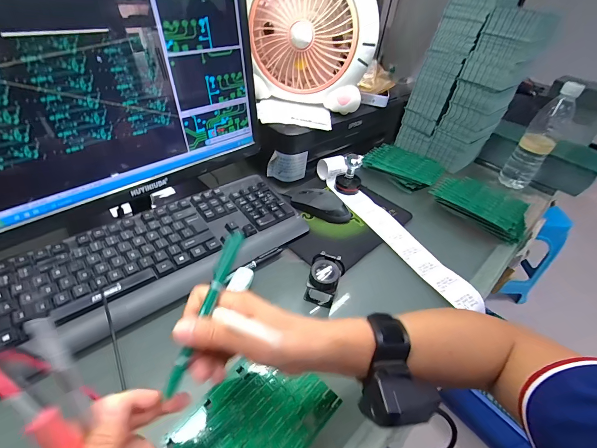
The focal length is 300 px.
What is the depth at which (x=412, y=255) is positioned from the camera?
508 mm

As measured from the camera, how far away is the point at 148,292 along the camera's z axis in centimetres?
38.9

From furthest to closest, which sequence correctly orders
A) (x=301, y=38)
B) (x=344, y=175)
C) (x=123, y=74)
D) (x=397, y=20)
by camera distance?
(x=397, y=20)
(x=344, y=175)
(x=301, y=38)
(x=123, y=74)

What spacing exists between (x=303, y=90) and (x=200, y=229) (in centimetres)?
34.8

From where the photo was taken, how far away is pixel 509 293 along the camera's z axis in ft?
4.287

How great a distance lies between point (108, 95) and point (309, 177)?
391 millimetres

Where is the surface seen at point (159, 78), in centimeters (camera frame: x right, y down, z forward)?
(-19.2, -20.1, 41.5)

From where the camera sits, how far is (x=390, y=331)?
0.275 m

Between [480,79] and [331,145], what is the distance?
1.112 feet

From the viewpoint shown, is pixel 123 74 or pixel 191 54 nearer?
pixel 123 74

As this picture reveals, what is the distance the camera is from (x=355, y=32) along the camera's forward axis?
529 mm

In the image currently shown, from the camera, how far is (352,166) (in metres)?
0.601

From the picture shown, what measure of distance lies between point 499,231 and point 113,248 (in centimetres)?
63.0

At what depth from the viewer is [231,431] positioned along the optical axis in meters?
0.285

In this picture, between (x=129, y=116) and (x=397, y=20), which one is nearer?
(x=129, y=116)

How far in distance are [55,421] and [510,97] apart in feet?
2.871

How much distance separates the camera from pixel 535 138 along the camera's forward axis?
63.0cm

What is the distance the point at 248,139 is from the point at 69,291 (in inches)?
14.35

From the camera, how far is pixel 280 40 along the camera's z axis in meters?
0.559

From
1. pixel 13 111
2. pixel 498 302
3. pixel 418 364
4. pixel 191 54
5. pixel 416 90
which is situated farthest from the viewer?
pixel 498 302

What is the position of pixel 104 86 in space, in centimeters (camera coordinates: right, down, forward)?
(-24.1, -17.1, 37.4)

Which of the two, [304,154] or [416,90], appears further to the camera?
[416,90]

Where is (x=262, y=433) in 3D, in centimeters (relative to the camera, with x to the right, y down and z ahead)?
(-3.4, 20.0, 28.6)
